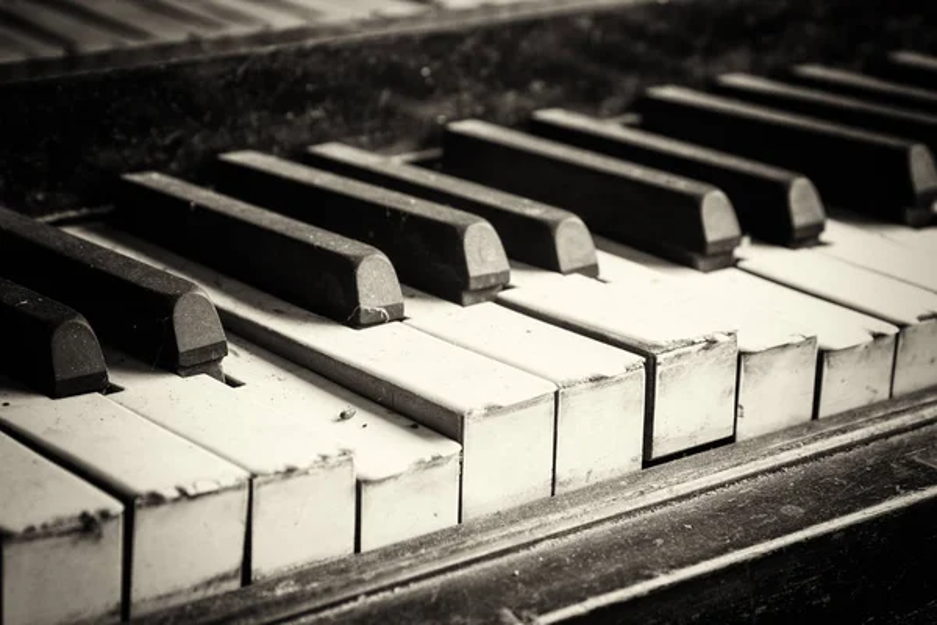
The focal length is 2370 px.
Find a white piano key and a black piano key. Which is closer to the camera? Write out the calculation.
White piano key: at (400, 382), depth ≈ 49.8 cm
Black piano key: at (602, 192), depth ≈ 62.5 cm
Depths: 49.8 < 62.5
Closer to the camera: white piano key
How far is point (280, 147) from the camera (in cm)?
64.2
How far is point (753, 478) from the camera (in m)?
0.52
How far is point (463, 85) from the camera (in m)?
0.68
